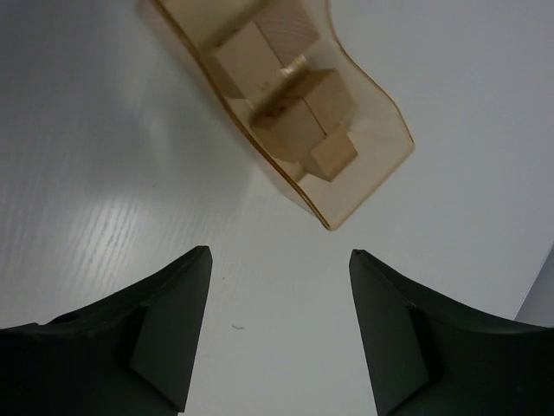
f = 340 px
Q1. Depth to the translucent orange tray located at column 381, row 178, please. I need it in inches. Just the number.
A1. 11.7

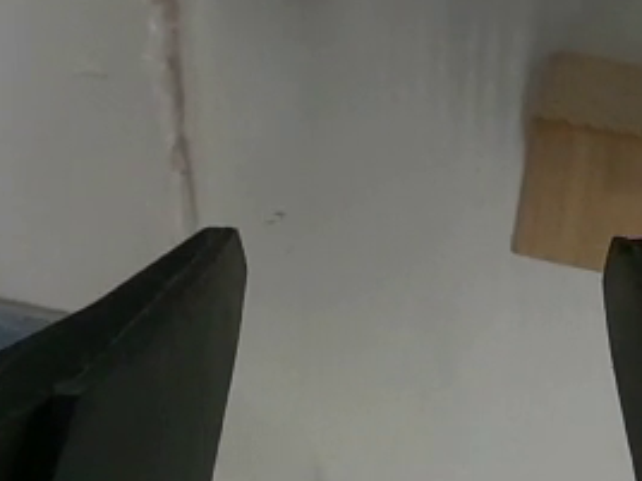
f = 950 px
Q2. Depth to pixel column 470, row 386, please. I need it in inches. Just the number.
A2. 9.0

